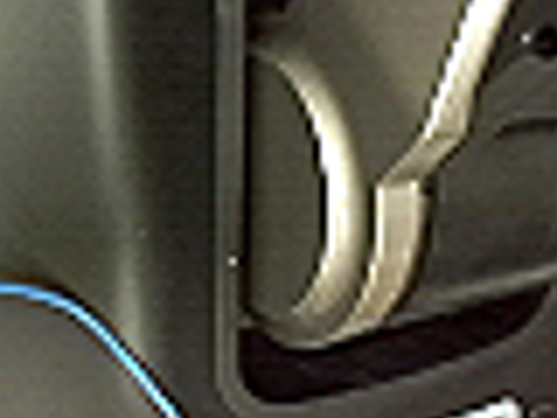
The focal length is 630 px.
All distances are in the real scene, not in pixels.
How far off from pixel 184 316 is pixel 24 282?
2.56 inches

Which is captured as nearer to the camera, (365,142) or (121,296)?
(365,142)

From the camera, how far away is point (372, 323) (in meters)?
0.224

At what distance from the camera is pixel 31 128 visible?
8.71 inches

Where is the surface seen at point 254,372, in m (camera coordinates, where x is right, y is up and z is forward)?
(-0.011, -0.073, 0.279)

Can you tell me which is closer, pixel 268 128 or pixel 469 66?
pixel 469 66

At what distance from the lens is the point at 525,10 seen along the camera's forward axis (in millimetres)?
171

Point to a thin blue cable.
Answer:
[3,289]

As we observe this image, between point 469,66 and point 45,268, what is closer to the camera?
point 469,66

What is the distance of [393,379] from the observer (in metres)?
0.304

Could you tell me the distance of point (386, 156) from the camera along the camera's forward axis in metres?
0.192

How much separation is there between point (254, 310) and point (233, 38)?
10.4 cm

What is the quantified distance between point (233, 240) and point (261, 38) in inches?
2.90

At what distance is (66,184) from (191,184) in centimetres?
4.8

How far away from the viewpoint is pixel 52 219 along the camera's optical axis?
0.230 metres

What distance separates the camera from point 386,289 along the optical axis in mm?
210

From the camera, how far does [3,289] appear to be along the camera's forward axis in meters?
0.214

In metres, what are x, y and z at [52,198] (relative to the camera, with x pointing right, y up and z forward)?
(-0.086, 0.004, 0.229)
